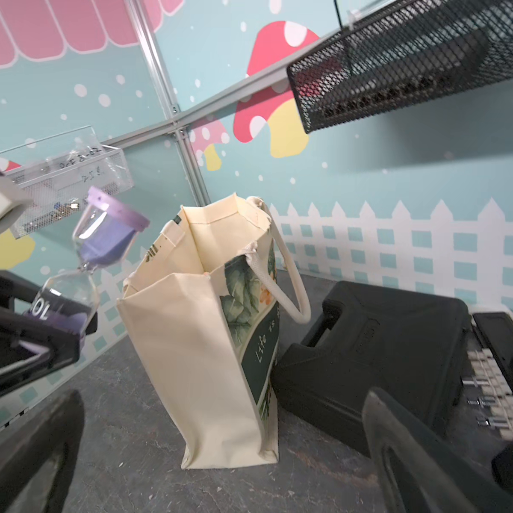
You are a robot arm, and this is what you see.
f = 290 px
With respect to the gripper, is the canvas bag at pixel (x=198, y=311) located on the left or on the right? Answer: left
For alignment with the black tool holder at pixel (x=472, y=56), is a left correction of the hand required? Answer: No
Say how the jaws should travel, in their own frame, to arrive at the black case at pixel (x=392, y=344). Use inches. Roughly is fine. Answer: right by 8; down by 7; forward by 9
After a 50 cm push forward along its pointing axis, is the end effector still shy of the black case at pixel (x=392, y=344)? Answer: No
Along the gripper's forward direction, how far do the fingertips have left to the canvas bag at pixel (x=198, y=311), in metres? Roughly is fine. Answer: 0.19
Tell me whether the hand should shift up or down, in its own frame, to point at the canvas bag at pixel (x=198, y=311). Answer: down
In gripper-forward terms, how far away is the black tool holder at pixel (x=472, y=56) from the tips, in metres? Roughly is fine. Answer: 0.23
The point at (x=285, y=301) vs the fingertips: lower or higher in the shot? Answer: Higher
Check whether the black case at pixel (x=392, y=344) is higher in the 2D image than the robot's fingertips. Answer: Yes
